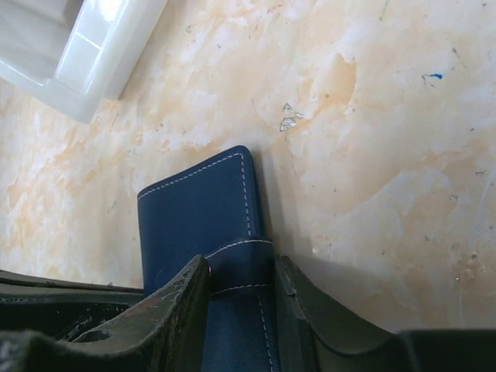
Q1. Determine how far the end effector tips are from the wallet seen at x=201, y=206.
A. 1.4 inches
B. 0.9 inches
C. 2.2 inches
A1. A

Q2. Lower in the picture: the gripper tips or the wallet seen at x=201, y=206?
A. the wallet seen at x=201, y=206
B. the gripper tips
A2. B

